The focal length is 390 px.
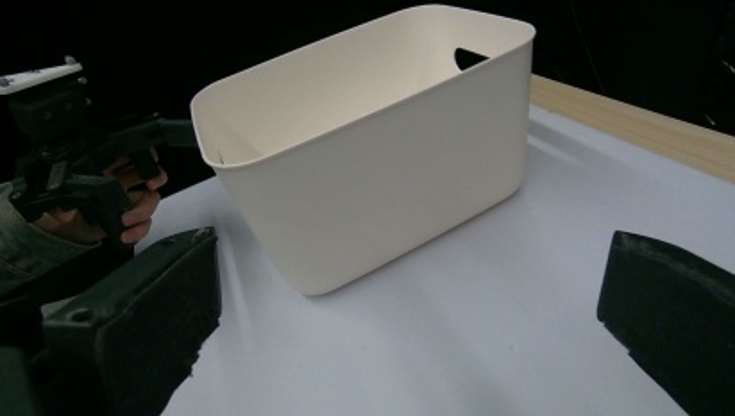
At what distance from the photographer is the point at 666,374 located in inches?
2.53

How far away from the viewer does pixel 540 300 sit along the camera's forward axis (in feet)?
0.912

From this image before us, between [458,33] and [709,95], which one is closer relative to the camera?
[458,33]

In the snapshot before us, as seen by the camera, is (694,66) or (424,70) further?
(694,66)

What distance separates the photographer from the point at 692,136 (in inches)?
14.53

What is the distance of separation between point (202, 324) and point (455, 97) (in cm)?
22.7

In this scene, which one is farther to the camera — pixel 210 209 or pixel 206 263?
pixel 210 209

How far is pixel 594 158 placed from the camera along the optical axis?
374 millimetres

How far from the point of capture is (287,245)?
0.916 feet

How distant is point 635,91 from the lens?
1202mm

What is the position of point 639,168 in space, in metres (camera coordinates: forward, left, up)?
(0.348, -0.246, 0.036)

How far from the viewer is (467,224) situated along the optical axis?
35.1 centimetres

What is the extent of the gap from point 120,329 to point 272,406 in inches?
9.57

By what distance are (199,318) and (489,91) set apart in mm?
252

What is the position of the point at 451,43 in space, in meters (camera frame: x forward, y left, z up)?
(0.403, -0.087, 0.171)

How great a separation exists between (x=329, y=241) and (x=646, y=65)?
4.280ft

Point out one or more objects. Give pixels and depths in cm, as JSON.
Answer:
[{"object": "bin", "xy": [376, 138], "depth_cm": 25.3}]

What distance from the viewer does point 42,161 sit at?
297mm
